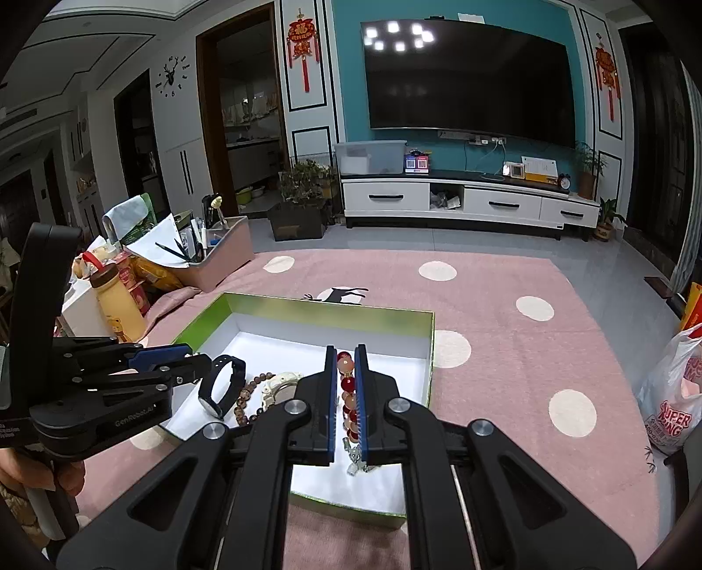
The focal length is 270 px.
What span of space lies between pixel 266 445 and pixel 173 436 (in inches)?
7.16

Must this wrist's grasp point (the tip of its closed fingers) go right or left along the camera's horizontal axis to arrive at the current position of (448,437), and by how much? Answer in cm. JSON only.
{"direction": "right", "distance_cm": 2.9}

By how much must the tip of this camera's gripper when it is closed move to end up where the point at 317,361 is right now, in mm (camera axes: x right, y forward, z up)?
(-37, 189, -58)

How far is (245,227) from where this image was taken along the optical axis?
568mm

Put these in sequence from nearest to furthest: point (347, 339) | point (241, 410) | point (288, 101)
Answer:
point (241, 410) → point (347, 339) → point (288, 101)

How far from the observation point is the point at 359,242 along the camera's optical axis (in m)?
1.747

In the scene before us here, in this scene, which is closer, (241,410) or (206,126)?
(241,410)

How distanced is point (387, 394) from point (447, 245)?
1.667 meters

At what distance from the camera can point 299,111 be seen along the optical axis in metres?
1.813

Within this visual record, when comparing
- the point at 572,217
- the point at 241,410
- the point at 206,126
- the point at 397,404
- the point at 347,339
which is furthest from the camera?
the point at 206,126

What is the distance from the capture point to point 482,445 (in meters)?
0.054

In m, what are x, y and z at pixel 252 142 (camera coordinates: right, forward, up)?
(-1.234, 3.013, 1.846)

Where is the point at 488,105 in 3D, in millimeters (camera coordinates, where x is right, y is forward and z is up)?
(1016, 1437, 1292)

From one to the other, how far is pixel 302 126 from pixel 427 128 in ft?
3.192

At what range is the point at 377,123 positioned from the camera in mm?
1728

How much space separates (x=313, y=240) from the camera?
1.848 metres

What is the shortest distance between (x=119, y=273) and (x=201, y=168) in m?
2.444

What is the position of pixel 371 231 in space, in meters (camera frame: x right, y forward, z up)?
(0.172, 1.875, 0.373)

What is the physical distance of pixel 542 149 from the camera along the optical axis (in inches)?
58.61

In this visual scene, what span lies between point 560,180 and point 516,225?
22.75 inches

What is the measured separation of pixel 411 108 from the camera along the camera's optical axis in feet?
5.286

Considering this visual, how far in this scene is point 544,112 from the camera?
4.267 feet

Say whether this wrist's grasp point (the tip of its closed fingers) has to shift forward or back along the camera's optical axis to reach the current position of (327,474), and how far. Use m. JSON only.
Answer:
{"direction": "forward", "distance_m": 0.068}

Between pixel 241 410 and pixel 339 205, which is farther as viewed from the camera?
pixel 339 205

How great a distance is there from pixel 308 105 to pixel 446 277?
6.477 feet

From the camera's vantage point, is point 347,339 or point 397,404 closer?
point 397,404

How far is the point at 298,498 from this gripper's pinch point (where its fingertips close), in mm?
112
